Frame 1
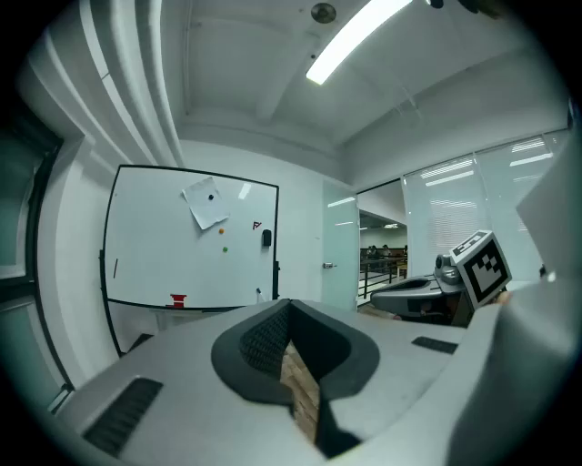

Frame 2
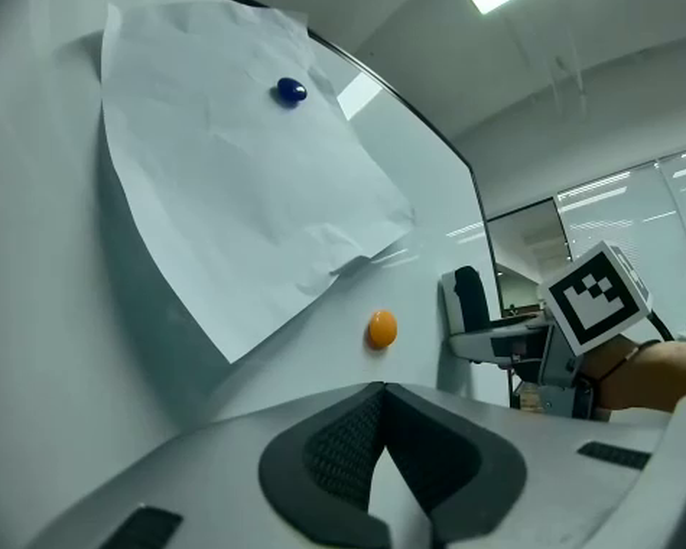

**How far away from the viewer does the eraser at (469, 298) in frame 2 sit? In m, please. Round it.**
0.2 m

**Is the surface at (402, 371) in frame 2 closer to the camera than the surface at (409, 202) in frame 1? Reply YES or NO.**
YES

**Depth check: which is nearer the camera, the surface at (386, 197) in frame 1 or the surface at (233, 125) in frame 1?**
the surface at (233, 125) in frame 1

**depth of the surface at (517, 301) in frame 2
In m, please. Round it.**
2.3 m

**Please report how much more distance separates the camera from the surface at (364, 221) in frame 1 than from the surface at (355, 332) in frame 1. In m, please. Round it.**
2.9 m

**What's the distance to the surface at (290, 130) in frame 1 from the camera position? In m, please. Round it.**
2.1 m

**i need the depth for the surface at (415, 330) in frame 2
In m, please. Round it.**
0.2 m

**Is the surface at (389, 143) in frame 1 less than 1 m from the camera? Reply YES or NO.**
NO

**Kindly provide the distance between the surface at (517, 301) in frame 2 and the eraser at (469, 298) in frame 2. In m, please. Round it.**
3.0 m

